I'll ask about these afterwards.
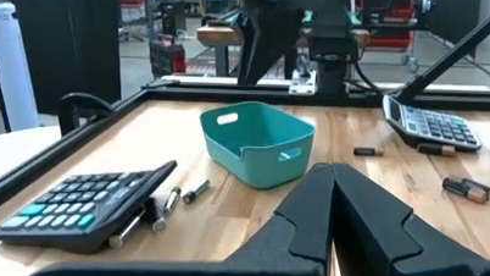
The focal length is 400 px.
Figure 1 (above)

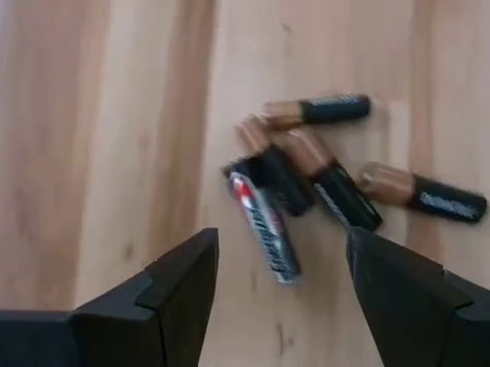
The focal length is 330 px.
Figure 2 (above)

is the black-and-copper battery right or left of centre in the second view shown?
right
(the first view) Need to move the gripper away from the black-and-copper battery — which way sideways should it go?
left
